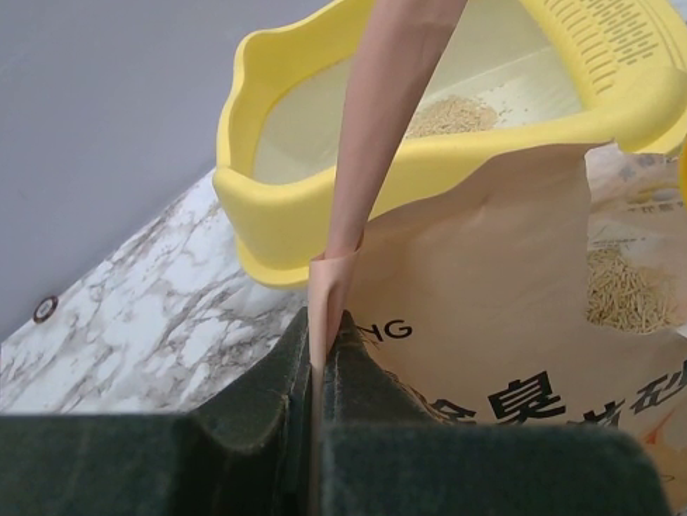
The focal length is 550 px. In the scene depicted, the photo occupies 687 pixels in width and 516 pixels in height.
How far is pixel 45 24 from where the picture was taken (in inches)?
22.17

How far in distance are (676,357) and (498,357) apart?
0.207 ft

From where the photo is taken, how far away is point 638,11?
1.247 feet

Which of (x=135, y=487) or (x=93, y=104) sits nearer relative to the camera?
(x=135, y=487)

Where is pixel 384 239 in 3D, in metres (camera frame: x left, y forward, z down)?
(-0.009, 0.123, -0.004)

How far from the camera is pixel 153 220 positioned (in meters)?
0.72

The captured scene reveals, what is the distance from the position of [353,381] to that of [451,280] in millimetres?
47

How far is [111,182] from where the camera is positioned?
687 mm

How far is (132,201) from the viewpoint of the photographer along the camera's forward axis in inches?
28.08

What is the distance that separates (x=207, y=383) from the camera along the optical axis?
508 mm

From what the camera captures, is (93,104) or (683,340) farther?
(93,104)

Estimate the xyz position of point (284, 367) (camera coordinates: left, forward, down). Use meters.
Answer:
(0.011, 0.102, 0.020)

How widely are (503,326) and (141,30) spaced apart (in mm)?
598

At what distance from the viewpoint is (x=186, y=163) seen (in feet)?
2.35

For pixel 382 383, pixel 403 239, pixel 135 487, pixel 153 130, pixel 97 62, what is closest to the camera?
pixel 135 487

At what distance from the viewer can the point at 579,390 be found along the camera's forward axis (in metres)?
0.16

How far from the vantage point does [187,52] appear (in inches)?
25.22

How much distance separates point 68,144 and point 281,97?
270mm

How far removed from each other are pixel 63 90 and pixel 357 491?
68.2 cm

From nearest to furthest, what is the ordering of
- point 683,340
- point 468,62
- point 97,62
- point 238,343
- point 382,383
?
point 382,383 → point 683,340 → point 238,343 → point 468,62 → point 97,62

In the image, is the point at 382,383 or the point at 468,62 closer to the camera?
the point at 382,383

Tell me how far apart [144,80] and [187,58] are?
2.24 inches

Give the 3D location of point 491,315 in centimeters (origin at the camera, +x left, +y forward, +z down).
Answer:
(-3.7, 13.9, 1.5)
